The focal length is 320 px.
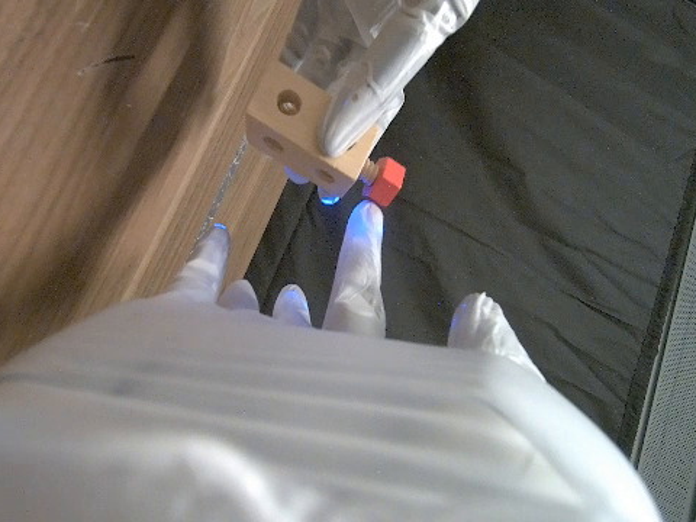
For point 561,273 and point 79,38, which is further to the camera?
point 561,273

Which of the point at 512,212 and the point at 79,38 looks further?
the point at 512,212

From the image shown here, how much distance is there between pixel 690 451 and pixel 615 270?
82.7 centimetres

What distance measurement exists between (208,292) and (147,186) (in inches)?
6.03

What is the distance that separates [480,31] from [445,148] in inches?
10.10

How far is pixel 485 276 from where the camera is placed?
0.667m

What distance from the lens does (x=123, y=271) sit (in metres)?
0.231

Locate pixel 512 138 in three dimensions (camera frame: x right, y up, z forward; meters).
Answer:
(0.338, 0.234, 0.717)

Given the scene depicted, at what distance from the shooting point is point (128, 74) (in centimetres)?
17.2

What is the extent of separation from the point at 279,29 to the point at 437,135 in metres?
0.439

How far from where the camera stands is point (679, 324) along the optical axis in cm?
109.5

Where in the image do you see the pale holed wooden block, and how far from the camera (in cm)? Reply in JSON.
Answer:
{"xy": [297, 129], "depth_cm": 14.6}

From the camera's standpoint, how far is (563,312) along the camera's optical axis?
68.6 centimetres

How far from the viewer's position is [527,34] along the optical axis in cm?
74.7

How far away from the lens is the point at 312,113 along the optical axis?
0.150 metres

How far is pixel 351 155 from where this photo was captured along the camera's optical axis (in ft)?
0.510

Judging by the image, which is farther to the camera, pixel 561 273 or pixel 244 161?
pixel 561 273

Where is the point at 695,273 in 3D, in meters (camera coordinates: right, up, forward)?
(1.028, -0.037, 1.061)

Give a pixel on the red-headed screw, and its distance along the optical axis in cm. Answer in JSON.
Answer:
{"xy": [382, 180], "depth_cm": 15.1}
